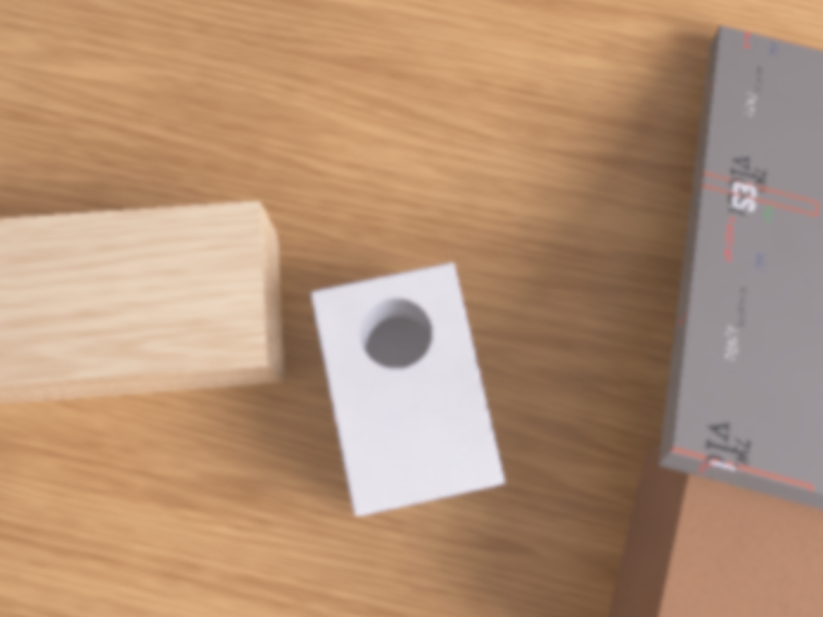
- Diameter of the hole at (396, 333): 2.2 centimetres
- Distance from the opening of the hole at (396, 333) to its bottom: 2.4 centimetres
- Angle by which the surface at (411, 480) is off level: 0°
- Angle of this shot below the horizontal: 76°
